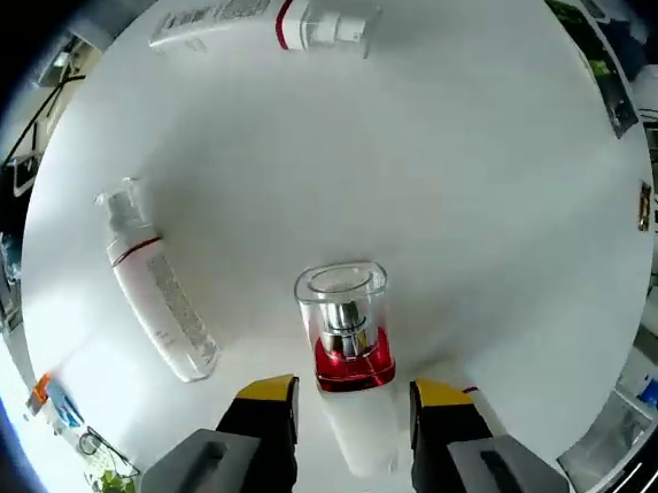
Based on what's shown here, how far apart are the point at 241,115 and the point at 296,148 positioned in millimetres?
35

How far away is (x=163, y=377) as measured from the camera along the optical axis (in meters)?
0.150

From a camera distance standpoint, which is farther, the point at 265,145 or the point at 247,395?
the point at 265,145

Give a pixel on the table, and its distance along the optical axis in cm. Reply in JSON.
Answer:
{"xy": [433, 189], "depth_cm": 10.9}

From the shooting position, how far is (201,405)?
15.5 cm

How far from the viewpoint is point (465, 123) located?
100 millimetres

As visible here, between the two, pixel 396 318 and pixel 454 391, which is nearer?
pixel 454 391

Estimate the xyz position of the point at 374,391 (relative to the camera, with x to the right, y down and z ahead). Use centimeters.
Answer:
(2.0, 6.5, 9.5)

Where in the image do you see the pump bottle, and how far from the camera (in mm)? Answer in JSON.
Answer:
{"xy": [346, 371], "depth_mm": 93}

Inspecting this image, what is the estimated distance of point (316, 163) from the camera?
108mm

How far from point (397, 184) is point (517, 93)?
102 millimetres

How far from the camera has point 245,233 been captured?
0.117 meters

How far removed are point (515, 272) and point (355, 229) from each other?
10.5 centimetres

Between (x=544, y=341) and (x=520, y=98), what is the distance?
190 mm

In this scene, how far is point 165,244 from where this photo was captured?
0.120 m

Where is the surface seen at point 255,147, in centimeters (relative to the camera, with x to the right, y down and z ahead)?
(-3.6, -4.8, 10.7)

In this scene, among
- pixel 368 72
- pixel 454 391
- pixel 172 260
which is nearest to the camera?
pixel 454 391

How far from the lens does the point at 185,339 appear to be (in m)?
0.106

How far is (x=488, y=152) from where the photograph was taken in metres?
0.102
